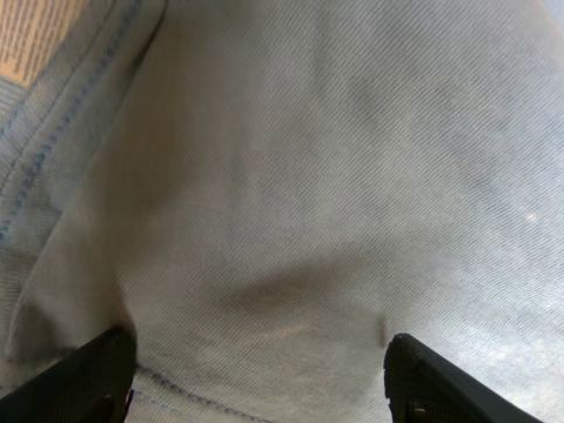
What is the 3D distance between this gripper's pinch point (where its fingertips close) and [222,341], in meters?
0.011

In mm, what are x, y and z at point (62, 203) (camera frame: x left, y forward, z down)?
(54, 90, -2)

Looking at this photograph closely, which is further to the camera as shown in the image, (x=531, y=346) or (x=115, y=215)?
(x=531, y=346)

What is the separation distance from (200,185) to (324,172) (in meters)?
0.030

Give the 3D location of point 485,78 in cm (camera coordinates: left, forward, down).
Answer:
(-5.0, 9.6, -3.3)

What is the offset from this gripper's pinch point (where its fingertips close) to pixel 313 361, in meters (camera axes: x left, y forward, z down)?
(-0.014, 0.013, 0.008)

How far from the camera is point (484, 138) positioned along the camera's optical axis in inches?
3.94

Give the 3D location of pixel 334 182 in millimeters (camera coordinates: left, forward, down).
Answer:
(-13, 95, -7)

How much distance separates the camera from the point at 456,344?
0.390 ft

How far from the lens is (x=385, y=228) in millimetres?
100

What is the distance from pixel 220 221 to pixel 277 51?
4.2 cm

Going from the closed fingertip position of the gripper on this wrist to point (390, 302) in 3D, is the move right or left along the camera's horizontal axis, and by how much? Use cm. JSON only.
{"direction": "right", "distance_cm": 3.6}

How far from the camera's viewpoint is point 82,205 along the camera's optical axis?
0.296 feet

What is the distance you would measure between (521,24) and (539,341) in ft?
0.309

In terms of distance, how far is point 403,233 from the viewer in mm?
102

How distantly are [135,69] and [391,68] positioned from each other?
0.195ft

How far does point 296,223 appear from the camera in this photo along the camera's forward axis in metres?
0.095

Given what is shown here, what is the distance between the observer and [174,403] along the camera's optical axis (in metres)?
0.108

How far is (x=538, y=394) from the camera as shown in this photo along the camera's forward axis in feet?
0.426

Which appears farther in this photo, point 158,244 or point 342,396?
point 342,396

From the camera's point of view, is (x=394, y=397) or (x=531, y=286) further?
(x=531, y=286)

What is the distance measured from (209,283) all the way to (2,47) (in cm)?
7.1

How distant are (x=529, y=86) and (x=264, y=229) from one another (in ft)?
0.247

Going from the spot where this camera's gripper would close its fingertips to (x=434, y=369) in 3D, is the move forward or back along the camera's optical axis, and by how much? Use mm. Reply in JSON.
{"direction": "back", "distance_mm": 22}

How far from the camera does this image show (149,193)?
89mm
